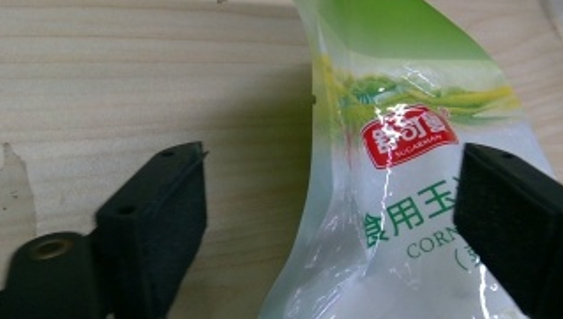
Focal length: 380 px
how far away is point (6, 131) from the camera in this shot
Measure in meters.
0.12
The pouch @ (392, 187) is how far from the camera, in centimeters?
12
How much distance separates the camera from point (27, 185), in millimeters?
120
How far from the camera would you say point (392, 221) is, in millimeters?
120
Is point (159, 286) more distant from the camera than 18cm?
No
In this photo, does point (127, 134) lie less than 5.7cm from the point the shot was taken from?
No
